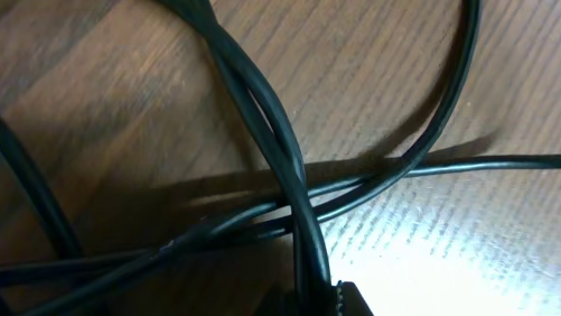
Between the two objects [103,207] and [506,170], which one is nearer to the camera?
[103,207]

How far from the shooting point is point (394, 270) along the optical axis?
110 mm

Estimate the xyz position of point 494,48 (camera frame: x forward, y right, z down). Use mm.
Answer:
(118, 72, -37)

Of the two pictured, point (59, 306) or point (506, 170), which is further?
point (506, 170)

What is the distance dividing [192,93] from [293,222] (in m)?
0.042

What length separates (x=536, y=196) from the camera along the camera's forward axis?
0.123 meters

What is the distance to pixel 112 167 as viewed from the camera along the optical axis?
0.305 ft

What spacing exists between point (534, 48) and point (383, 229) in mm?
85

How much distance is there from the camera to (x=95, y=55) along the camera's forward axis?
0.303 ft

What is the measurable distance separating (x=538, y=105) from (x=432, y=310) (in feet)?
0.268

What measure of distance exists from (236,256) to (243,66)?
5.0 centimetres

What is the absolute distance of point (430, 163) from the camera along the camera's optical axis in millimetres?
112

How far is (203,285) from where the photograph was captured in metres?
0.098

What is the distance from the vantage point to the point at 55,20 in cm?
9.0

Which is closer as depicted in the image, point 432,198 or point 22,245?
point 22,245

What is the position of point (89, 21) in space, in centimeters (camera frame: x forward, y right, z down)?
(9.2, -4.5, -3.2)

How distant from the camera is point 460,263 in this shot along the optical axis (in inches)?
4.55
